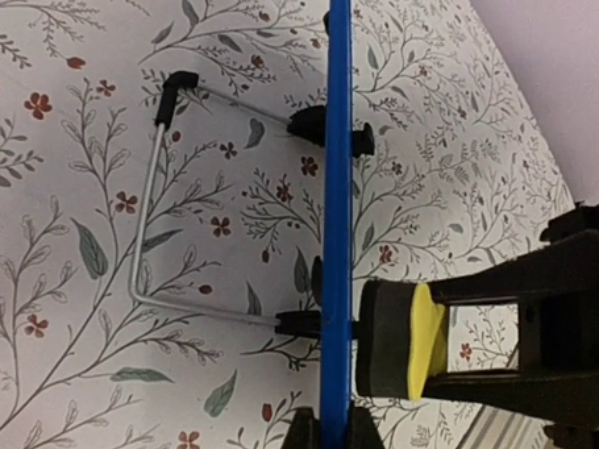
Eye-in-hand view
Operator: How far from the camera would you say the spot at (192, 303) is (cm)?
Robot: 25.5
Operator: So how far away from us is the spot at (589, 311) in this picture (cm)?
Robot: 13.9
Operator: Could you estimate how far the spot at (270, 361) is from the camera (cm)?
Robot: 27.3
Operator: Is the spot at (468, 50) more remote from the camera than the spot at (271, 408)? Return a boolean.
Robot: true
Operator: Measure how far the spot at (192, 303) and the spot at (270, 361) are from each other. Measure in cm.
Robot: 6.1
Operator: In three-dimensional space, how far apart are the spot at (589, 311) and the spot at (468, 50) (cm)?
Robot: 55.7
Operator: So which is further, the spot at (403, 123) or the spot at (137, 215)?
Robot: spot at (403, 123)
